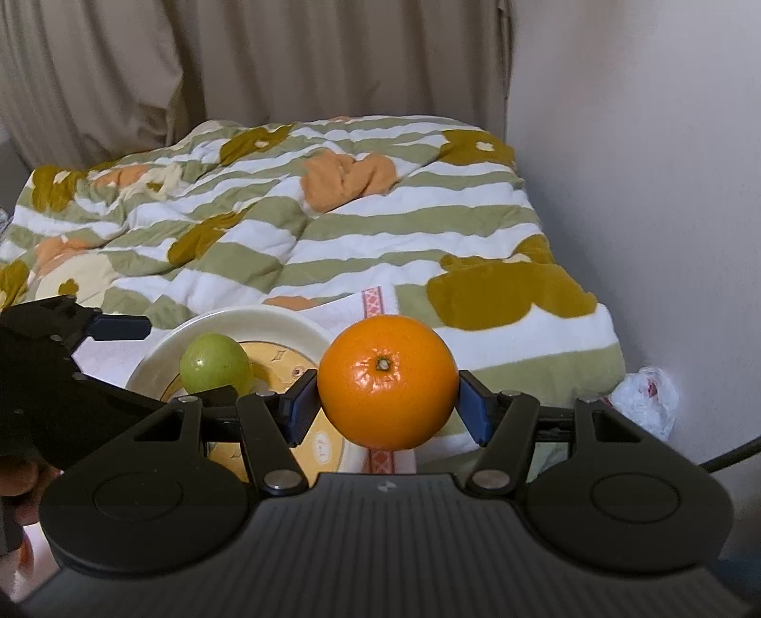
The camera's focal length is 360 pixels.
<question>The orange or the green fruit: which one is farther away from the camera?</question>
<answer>the green fruit</answer>
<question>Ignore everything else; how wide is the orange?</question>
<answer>0.049 metres</answer>
